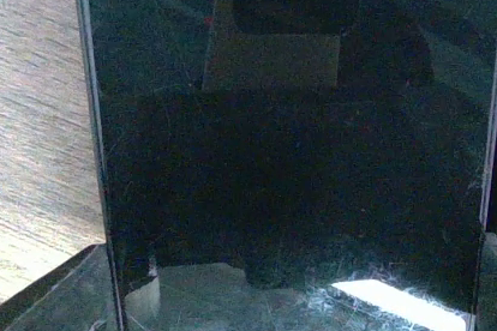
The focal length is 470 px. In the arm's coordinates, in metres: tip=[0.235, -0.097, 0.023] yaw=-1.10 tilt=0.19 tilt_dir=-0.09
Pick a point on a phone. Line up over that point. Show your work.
Phone: at (294, 43)
Spot straight below the gripper: (298, 270)
Gap right in the image ≈ -0.001 m
Gap up in the image ≈ 0.047 m
Image right, in the arm's axes = (cos(yaw), sin(yaw)) = (cos(-1.10), sin(-1.10)) = (0.454, -0.891)
Image up, in the arm's axes = (-sin(yaw), cos(yaw)) = (0.891, 0.454)
Move = gap right × image right + gap up × image up = -0.001 × (0.454, -0.891) + 0.047 × (0.891, 0.454) = (0.041, 0.022) m
New position = tip + move = (0.235, -0.097) + (0.041, 0.022) = (0.276, -0.075) m
Distance to move = √(0.041² + 0.022²) = 0.047 m
Lined up already (within 0.02 m)? 0.047 ≥ 0.02, so no
